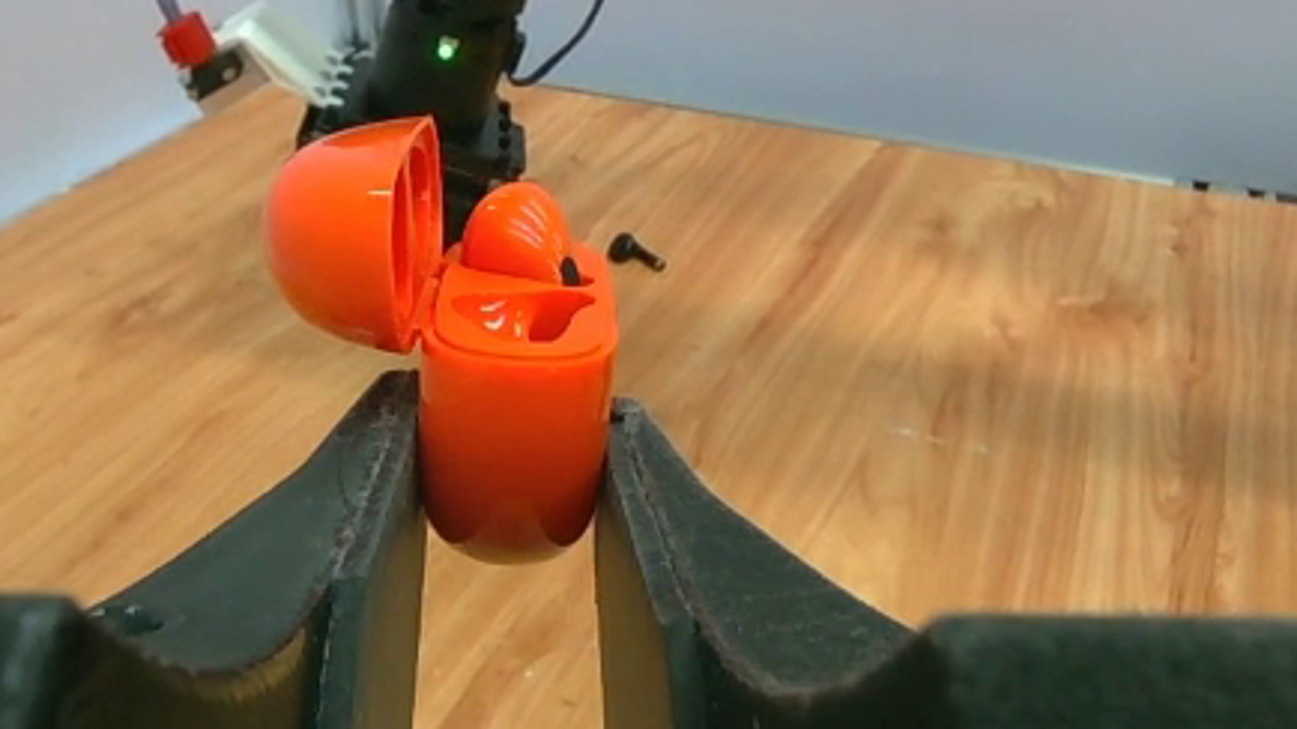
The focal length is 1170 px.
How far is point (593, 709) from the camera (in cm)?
37.6
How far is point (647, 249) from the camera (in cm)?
63.2
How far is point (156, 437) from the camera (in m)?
0.513
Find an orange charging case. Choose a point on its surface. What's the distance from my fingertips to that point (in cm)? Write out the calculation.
Where the fingertips would meet: pixel (511, 410), depth ≈ 14.9 cm
Orange charging case: pixel (515, 342), depth ≈ 11.6 cm
Ahead = object depth - fingertip depth = 11.6 - 14.9 = -3.3 cm
Right of the fingertips ≈ 0.1 cm
Down from the fingertips ≈ -1.1 cm
Straight-line distance = √(ahead² + right² + down²) = √((-3.3)² + 0.1² + (-1.1)²) = 3.5 cm
